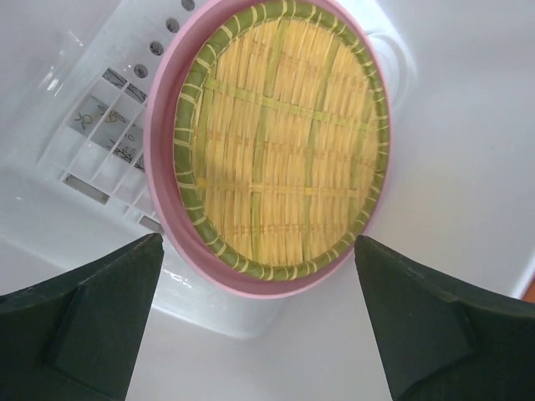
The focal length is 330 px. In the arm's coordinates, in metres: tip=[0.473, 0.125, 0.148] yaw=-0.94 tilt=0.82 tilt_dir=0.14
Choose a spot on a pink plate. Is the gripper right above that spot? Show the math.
Pink plate: pixel (173, 68)
Spot straight below the gripper: (222, 221)
Error right in the picture ~ -0.026 m
Error up in the picture ~ 0.081 m
Picture right, in the arm's axes = (cos(yaw), sin(yaw)) = (cos(-0.94), sin(-0.94)) = (0.590, -0.808)
Picture up, in the arm's axes = (-sin(yaw), cos(yaw)) = (0.808, 0.590)
Move = error right * picture right + error up * picture up = -0.026 * (0.590, -0.808) + 0.081 * (0.808, 0.590) = (0.050, 0.069) m
New position = tip + move = (0.473, 0.125) + (0.050, 0.069) = (0.523, 0.194) m
Distance to move = sqrt(0.050**2 + 0.069**2) = 0.085 m
Lined up (within 0.02 m)? 0.085 >= 0.02, so no
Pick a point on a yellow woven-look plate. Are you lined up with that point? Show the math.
Yellow woven-look plate: pixel (282, 129)
Spot straight below the gripper: (222, 221)
Error right in the picture ~ 0.048 m
Error up in the picture ~ 0.054 m
Picture right, in the arm's axes = (cos(yaw), sin(yaw)) = (cos(-0.94), sin(-0.94)) = (0.590, -0.808)
Picture up, in the arm's axes = (-sin(yaw), cos(yaw)) = (0.808, 0.590)
Move = error right * picture right + error up * picture up = 0.048 * (0.590, -0.808) + 0.054 * (0.808, 0.590) = (0.072, -0.007) m
New position = tip + move = (0.473, 0.125) + (0.072, -0.007) = (0.545, 0.118) m
Distance to move = sqrt(0.072**2 + (-0.007)**2) = 0.072 m
Lined up (within 0.02 m)? 0.072 >= 0.02, so no
